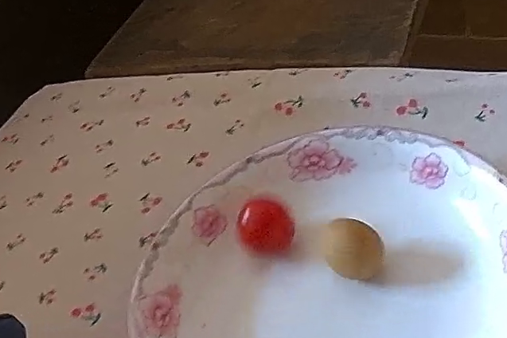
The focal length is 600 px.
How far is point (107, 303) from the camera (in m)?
0.305
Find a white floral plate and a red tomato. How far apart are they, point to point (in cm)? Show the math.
White floral plate: pixel (459, 301), depth ~ 26.1 cm
Red tomato: pixel (264, 222), depth ~ 28.7 cm
Gap across the image ~ 9.7 cm
Depth gap = 28.7 - 26.1 = 2.6 cm
Distance = sqrt(gap across the image**2 + depth gap**2) = sqrt(9.7**2 + 2.6**2) = 10.0 cm
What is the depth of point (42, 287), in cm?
31.9
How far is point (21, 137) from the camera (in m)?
0.429
